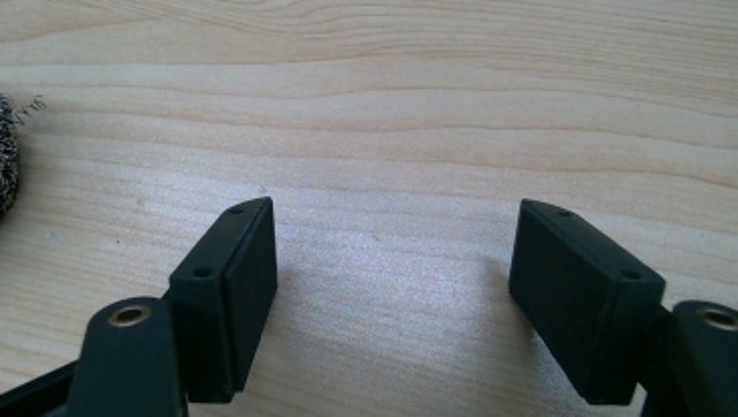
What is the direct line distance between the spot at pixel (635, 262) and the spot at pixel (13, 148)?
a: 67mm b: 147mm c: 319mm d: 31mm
b
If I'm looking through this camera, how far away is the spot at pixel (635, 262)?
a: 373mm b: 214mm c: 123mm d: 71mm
d
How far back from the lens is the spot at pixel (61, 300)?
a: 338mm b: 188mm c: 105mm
c
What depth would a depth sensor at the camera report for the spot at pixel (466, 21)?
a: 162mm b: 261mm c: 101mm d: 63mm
a
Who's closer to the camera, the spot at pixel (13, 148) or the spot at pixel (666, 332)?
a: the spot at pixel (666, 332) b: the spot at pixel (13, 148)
a
